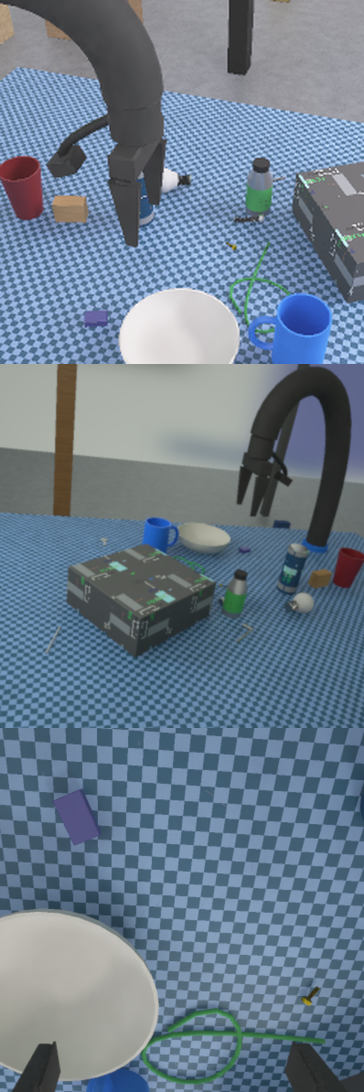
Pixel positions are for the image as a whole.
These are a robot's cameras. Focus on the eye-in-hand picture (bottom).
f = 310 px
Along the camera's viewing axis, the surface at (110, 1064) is 0.279 meters out.
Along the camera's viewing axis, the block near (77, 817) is 0.223 meters out.
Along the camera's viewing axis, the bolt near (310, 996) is 0.315 meters out.
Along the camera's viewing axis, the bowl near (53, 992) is 0.290 meters out.
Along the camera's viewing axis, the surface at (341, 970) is 0.313 meters out.
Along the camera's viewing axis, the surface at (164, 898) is 0.267 meters out.
